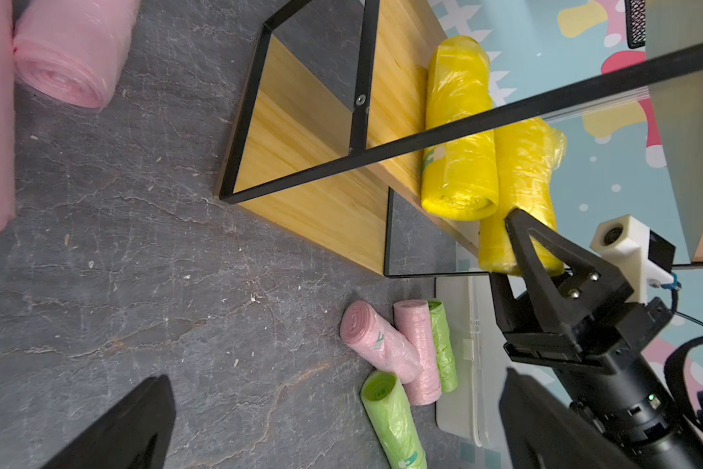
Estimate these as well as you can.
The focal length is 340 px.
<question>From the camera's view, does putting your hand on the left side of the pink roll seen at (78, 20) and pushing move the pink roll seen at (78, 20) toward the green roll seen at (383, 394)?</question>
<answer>yes</answer>
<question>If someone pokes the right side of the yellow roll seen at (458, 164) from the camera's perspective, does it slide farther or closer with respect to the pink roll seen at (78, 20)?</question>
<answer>closer</answer>
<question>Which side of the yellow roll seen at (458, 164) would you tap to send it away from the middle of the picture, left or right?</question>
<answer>left</answer>
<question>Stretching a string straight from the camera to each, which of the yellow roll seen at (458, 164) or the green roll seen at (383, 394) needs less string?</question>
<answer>the yellow roll</answer>
